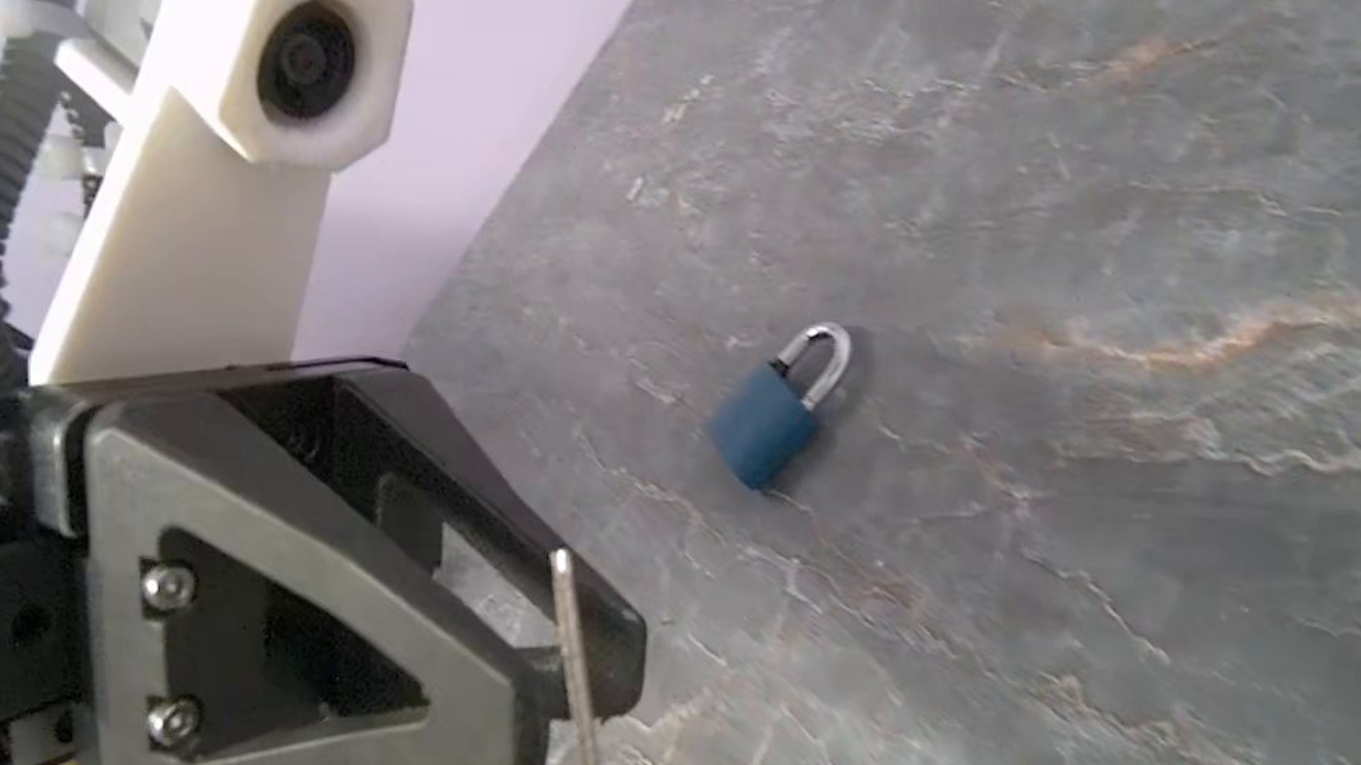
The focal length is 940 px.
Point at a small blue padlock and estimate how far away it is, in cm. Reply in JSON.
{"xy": [767, 422], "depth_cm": 34.2}
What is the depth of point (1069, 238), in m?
0.30
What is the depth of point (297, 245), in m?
0.17
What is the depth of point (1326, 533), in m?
0.21
